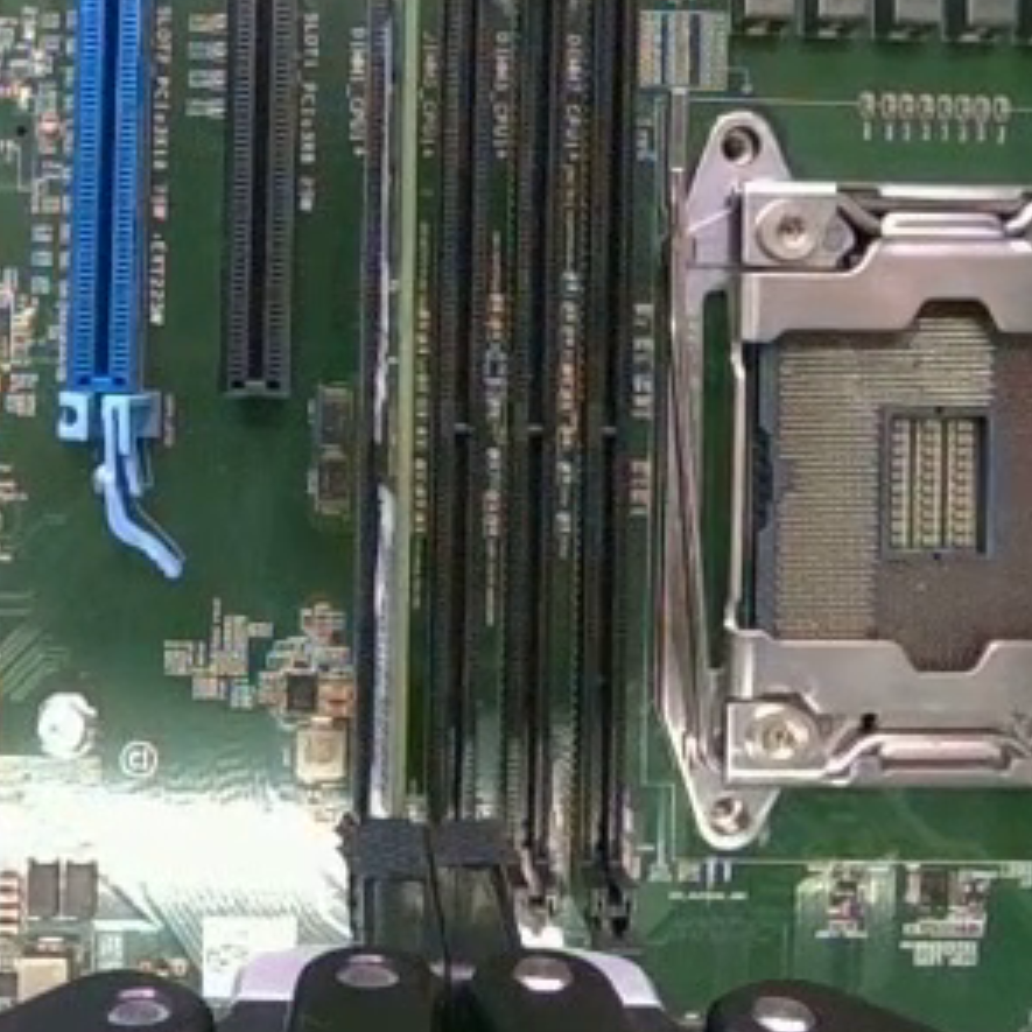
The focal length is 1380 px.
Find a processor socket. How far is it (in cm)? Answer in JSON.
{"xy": [946, 481], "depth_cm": 19.4}
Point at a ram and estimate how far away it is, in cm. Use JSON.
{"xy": [379, 302], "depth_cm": 19.2}
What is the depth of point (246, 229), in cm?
19.2
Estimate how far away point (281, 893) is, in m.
0.19
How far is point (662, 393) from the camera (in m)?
0.19
